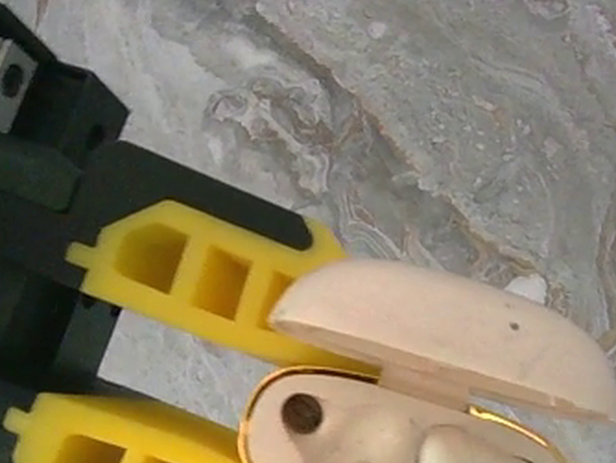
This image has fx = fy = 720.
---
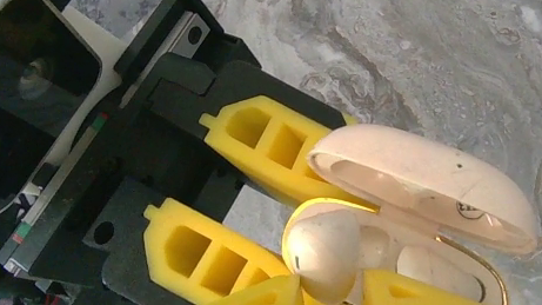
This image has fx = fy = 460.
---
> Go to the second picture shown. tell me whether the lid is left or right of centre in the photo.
right
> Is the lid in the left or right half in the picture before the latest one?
right
